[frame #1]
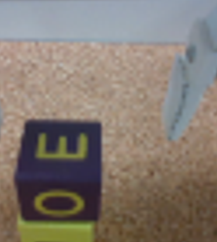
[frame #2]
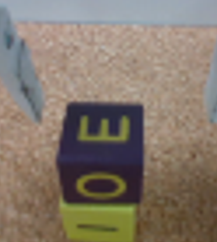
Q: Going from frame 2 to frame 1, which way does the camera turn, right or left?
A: right
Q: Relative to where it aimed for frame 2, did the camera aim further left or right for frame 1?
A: right
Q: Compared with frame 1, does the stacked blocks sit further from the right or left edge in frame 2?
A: left
